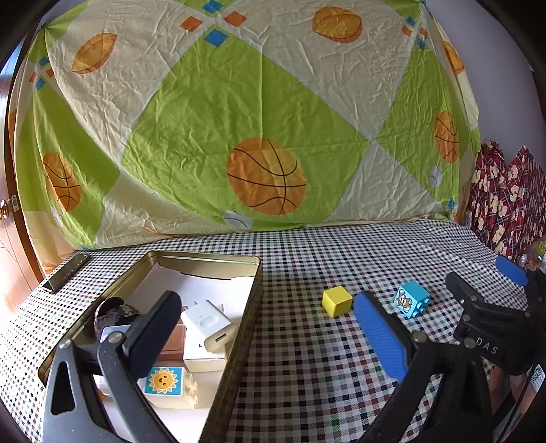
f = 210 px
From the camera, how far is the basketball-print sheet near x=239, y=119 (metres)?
Maybe 0.342 metres.
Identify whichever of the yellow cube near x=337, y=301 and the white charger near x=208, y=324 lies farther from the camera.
The yellow cube, by depth.
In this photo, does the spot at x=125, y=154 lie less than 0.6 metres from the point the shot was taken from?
Yes.
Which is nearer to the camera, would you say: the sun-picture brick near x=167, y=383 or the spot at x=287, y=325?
I'd say the sun-picture brick near x=167, y=383.
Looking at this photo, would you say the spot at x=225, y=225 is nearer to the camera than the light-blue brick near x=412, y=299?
No.
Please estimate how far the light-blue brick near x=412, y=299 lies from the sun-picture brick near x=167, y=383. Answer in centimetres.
Estimated: 28.3 centimetres.
